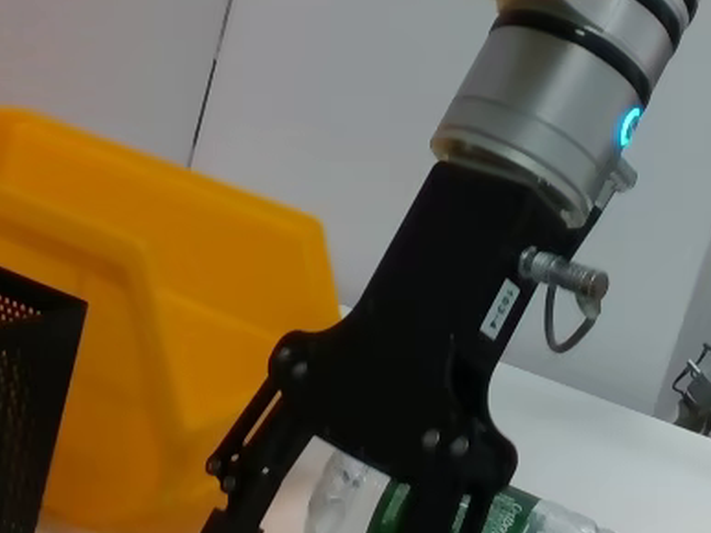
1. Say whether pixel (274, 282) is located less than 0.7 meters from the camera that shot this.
Yes
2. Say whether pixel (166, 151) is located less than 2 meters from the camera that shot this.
Yes
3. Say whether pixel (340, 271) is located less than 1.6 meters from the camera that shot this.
Yes
